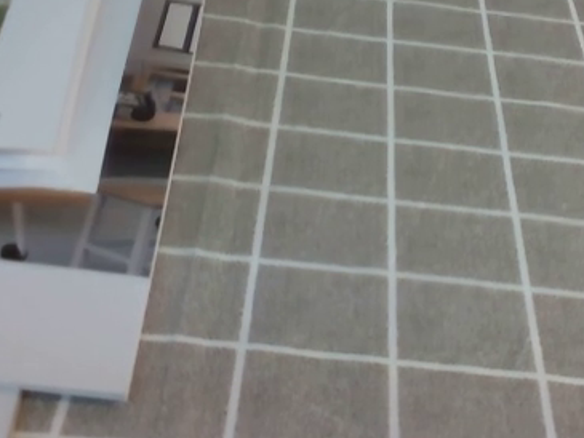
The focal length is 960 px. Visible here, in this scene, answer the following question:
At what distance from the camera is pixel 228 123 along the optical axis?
0.378 m

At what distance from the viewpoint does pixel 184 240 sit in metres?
0.330

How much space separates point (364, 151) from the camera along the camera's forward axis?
1.230ft

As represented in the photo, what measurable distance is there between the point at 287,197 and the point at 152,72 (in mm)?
84

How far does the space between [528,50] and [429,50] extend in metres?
0.048

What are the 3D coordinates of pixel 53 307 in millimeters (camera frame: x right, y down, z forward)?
(-71, 26, 295)

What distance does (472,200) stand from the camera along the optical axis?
36.0 cm

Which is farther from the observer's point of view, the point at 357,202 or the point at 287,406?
the point at 357,202

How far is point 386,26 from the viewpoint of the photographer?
443mm

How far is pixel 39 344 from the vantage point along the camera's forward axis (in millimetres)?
285

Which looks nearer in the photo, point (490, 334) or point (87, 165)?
point (87, 165)

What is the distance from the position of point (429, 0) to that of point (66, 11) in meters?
0.231

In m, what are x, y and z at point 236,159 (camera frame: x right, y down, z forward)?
(-0.021, -0.023, 0.364)

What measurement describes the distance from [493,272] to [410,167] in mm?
59

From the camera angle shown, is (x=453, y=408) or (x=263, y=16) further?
(x=263, y=16)

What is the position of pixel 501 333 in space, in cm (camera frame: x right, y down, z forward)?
(6.9, 3.8, 31.4)

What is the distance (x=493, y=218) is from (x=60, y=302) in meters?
0.158

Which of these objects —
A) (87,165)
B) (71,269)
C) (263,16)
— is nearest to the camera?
(87,165)

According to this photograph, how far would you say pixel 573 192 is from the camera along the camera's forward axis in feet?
1.213

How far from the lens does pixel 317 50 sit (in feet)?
1.385

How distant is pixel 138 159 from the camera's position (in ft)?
1.154

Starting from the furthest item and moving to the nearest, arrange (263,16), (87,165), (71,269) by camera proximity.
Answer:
(263,16) > (71,269) > (87,165)

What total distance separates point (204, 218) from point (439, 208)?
87mm
